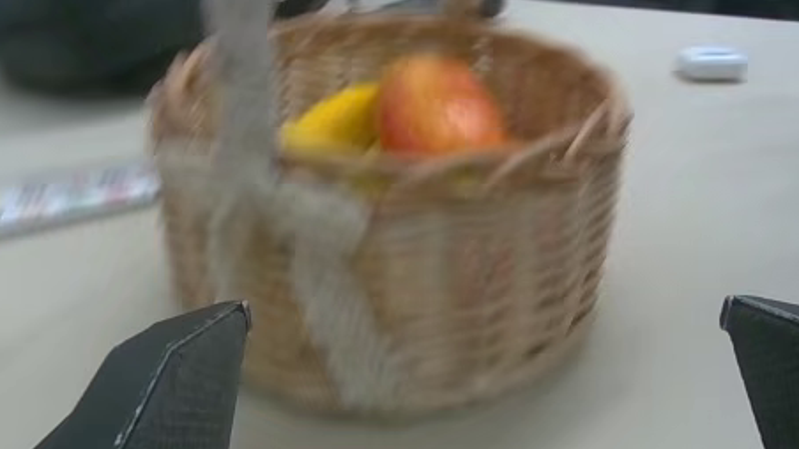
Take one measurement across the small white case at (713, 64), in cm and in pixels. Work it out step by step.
True size ~ 5.5 cm
Endpoints: (677, 64), (746, 64)
Size in pixels = 746 - 677 = 69 px
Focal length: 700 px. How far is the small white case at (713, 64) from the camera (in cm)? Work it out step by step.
Depth = focal length * true size / size in pixels = 700 * 5.5 / 69 = 55.8 cm
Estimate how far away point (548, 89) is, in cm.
33.6
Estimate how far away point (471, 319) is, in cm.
23.5
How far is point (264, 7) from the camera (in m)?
0.185
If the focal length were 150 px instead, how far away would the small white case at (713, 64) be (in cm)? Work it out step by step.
Depth = focal length * true size / size in pixels = 150 * 5.5 / 69 = 12.0 cm
